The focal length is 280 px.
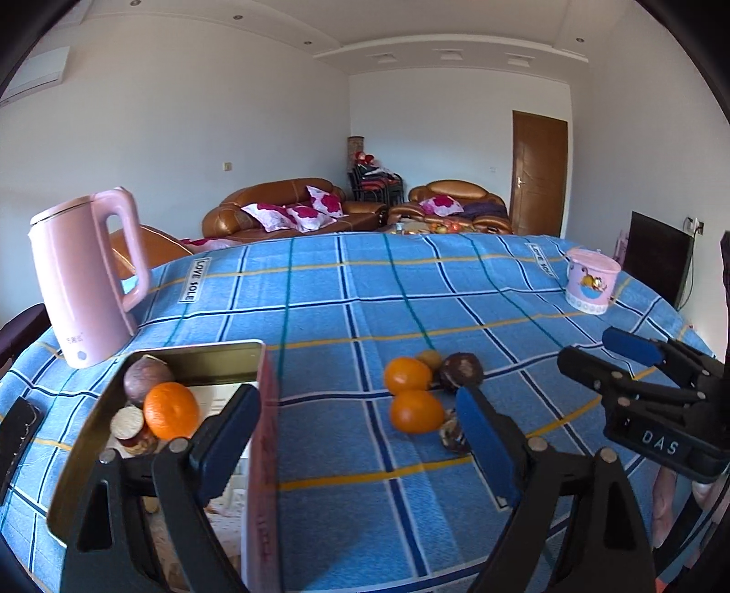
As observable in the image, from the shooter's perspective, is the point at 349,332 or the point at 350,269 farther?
the point at 350,269

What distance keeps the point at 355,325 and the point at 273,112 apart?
3343 mm

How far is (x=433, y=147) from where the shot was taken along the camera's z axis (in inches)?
139.51

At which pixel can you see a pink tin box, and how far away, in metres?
(263, 438), 0.150 metres

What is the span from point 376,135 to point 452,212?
197.4 centimetres

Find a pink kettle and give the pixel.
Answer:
[87, 274]

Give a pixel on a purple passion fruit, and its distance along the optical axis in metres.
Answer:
(143, 379), 0.173 metres

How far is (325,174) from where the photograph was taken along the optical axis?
364.2 cm

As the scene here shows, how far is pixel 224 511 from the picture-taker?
12.8 cm

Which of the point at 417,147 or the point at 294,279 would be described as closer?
the point at 294,279

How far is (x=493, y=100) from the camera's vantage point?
2.823 m

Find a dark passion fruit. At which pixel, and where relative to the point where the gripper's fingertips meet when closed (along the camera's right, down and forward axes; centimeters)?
[462,371], offset (8.8, 1.5, 8.8)

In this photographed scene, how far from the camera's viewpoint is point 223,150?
2152mm

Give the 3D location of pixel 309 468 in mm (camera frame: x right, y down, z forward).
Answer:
(-32, 105, 164)

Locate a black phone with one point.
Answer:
[18,431]

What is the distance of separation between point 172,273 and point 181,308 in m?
0.091

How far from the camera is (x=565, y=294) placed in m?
0.379

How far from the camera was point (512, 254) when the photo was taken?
1.466ft

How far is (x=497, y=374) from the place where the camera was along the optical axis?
0.238 m

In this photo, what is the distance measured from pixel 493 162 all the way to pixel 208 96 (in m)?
3.710

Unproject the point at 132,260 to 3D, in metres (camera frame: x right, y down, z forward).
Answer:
(-0.295, -0.068, 0.274)

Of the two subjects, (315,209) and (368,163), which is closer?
(315,209)
